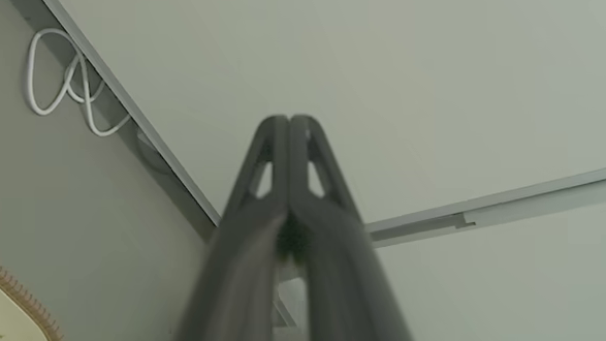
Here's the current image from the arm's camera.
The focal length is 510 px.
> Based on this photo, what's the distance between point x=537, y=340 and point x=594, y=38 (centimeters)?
Just about 72.9 cm.
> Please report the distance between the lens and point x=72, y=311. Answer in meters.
Its depth is about 0.690 m.
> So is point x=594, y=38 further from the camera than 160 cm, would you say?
no
